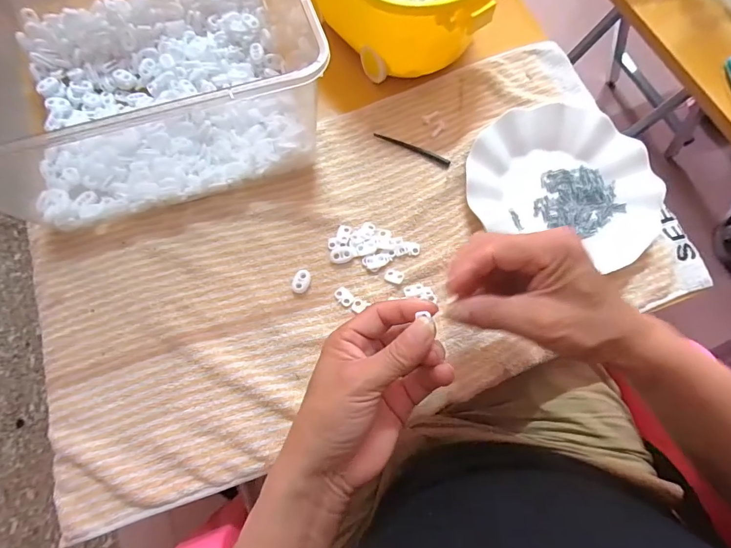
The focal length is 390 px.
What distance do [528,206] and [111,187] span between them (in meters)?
0.41

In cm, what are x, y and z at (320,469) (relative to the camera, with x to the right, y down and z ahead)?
(-2.8, 12.1, 24.3)

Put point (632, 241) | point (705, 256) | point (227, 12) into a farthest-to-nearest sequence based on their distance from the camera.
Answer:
point (705, 256), point (227, 12), point (632, 241)

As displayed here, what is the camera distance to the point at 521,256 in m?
0.24

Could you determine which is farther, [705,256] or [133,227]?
[705,256]

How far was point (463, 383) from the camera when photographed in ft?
1.13

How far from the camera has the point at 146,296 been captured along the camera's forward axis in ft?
1.19

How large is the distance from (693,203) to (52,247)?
128.4cm

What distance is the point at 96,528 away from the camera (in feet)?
0.99

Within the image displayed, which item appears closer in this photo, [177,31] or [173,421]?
[173,421]

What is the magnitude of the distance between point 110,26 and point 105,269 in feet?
0.90

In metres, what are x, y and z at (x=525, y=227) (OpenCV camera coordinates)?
(0.157, -0.045, 0.385)

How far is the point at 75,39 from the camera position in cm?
42.9

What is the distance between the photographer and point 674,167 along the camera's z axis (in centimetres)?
101.0

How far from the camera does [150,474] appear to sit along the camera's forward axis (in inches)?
12.30

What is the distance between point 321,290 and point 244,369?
0.317 feet

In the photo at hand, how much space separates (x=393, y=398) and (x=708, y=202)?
1.10m

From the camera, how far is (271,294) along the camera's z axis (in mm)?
365

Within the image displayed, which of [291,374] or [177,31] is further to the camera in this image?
[177,31]

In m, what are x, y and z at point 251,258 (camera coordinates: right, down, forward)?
(-0.109, -0.015, 0.375)

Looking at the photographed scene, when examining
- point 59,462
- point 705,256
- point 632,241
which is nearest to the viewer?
point 59,462

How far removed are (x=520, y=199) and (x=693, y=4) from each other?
382mm

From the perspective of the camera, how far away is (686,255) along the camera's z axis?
38.2 centimetres
